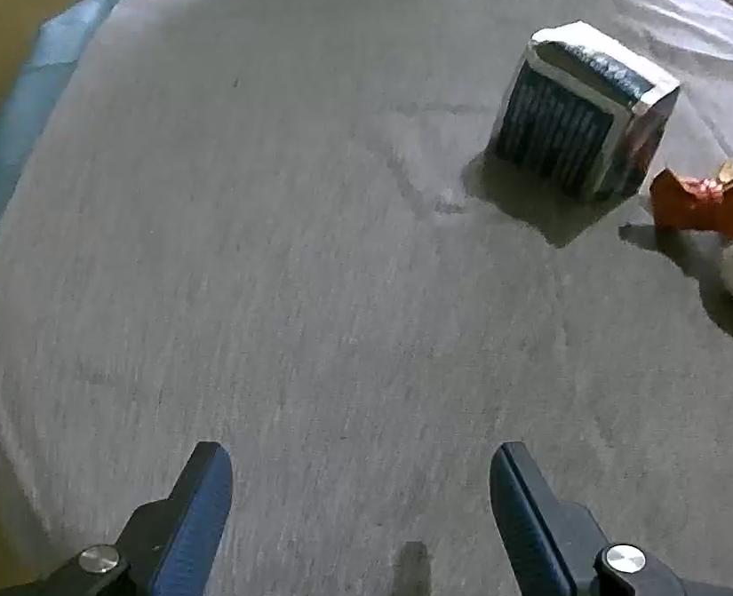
the spot at (x=668, y=131) z-depth: 278 mm
closer one (the spot at (x=706, y=61), the spot at (x=48, y=222)): the spot at (x=48, y=222)
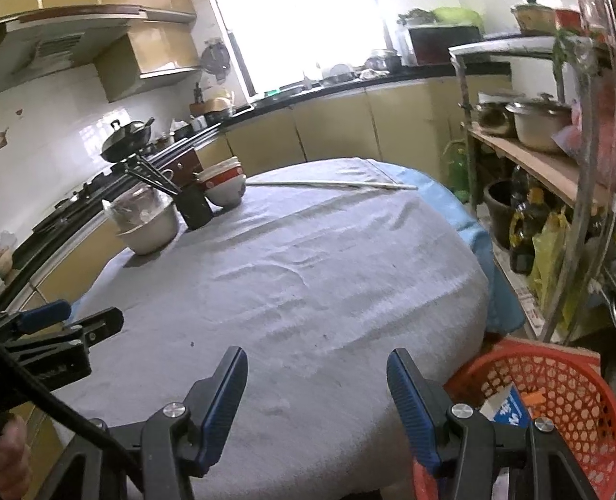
the spot at (x=321, y=286) z-depth: 371 mm
closer one (the spot at (x=318, y=457), the spot at (x=388, y=284)): the spot at (x=318, y=457)
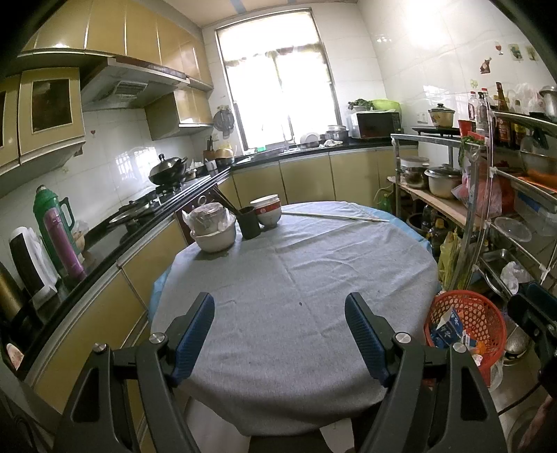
the spot at (x=274, y=349) z-depth: 361 mm
closer one (the spot at (x=162, y=151), the spot at (x=414, y=287)): the spot at (x=414, y=287)
